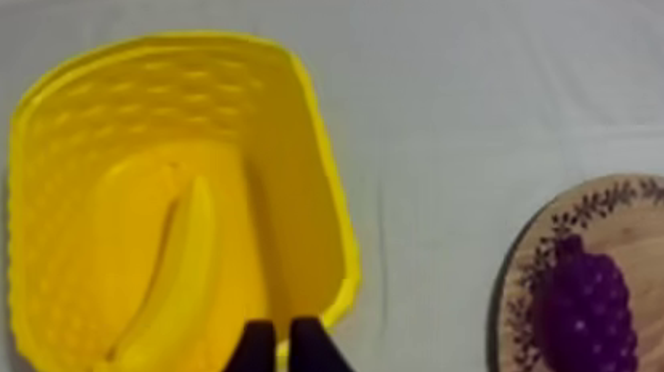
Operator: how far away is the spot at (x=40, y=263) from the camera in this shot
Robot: 348 mm
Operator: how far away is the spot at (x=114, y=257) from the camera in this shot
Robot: 422 mm
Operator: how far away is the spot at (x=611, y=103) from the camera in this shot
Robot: 561 mm
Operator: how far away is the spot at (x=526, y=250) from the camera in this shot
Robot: 457 mm
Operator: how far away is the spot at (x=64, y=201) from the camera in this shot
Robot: 402 mm
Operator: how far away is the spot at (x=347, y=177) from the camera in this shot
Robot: 490 mm
